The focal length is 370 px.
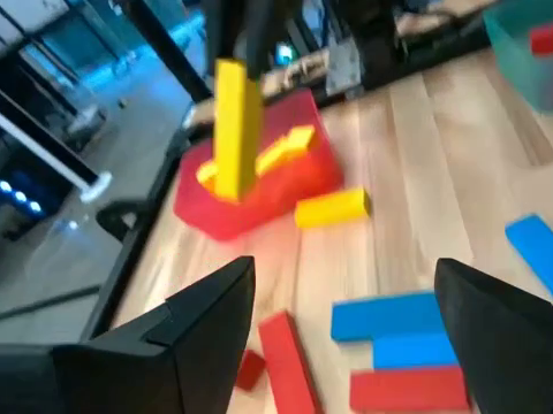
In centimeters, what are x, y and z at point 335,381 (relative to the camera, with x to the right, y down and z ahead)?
(4.5, 13.0, 27.3)

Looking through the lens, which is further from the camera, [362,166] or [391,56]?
[391,56]

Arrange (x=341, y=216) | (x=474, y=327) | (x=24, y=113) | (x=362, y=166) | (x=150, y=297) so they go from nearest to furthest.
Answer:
(x=474, y=327) → (x=341, y=216) → (x=362, y=166) → (x=150, y=297) → (x=24, y=113)

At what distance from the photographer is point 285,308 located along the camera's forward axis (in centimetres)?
34.0

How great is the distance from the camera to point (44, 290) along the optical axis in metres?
2.475

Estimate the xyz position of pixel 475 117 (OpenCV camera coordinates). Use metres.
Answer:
(0.206, -0.093, 0.368)

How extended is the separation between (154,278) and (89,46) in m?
4.409

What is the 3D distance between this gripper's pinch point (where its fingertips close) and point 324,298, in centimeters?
22.7

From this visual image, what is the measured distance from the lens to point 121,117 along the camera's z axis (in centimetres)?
399.6

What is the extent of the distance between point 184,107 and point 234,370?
3.465m

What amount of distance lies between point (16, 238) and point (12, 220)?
6.75 inches

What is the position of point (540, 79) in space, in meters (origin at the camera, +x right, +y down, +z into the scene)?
(0.227, -0.110, 0.297)

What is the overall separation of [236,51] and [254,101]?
0.091 feet

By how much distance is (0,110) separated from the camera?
2653mm

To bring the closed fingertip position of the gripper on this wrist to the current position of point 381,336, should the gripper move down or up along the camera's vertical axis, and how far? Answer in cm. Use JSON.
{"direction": "down", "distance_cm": 7.3}

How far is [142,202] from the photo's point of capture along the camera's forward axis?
0.561 m

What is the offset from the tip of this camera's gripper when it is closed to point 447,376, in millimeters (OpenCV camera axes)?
(86, 87, 114)

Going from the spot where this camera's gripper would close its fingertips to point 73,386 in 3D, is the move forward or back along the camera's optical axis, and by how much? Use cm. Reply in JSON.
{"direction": "back", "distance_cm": 6.9}

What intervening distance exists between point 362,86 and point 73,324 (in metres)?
2.122

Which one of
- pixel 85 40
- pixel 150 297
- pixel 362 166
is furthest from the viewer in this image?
pixel 85 40

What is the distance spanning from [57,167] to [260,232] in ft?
9.892

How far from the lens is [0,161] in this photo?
307.1cm

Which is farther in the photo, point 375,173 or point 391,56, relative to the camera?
point 391,56

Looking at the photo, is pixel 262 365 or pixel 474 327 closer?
pixel 474 327

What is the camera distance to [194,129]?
2.179ft

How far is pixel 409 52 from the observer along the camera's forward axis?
1.568 feet

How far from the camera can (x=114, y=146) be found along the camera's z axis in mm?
3555
